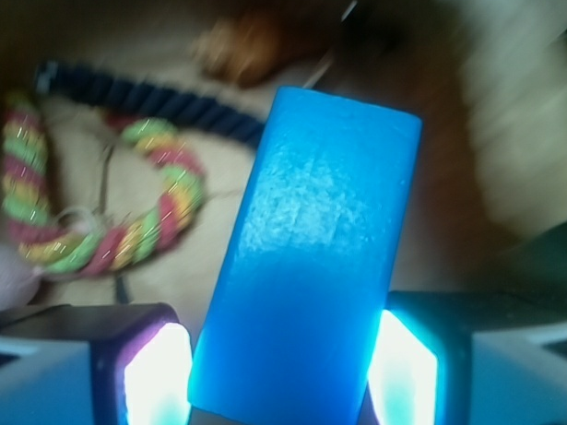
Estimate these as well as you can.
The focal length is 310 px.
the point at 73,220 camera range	5.5 in
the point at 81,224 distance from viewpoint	5.5 in
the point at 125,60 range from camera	5.7 in
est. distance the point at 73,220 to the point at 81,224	0.2 in
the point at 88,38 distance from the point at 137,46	0.9 in
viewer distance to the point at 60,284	5.5 in
